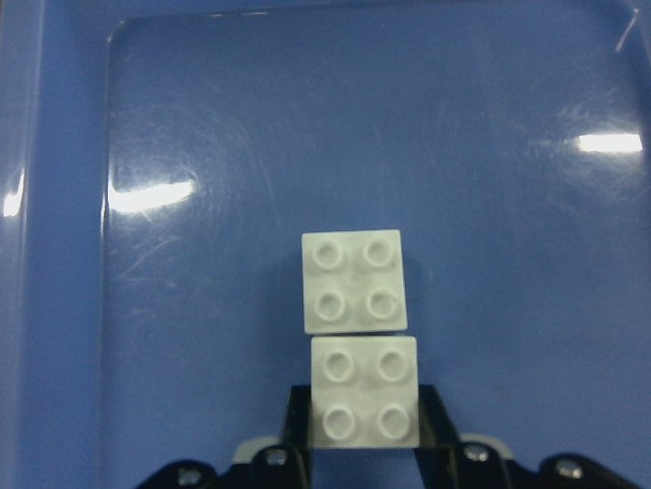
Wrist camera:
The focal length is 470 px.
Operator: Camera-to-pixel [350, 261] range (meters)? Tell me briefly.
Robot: The range from the camera to pixel [350, 261] is 0.149 metres.
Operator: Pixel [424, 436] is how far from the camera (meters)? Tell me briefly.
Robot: The camera sees pixel [424, 436] at a depth of 0.135 metres.
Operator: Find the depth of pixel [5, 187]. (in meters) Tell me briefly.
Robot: The depth of pixel [5, 187] is 0.143 metres.
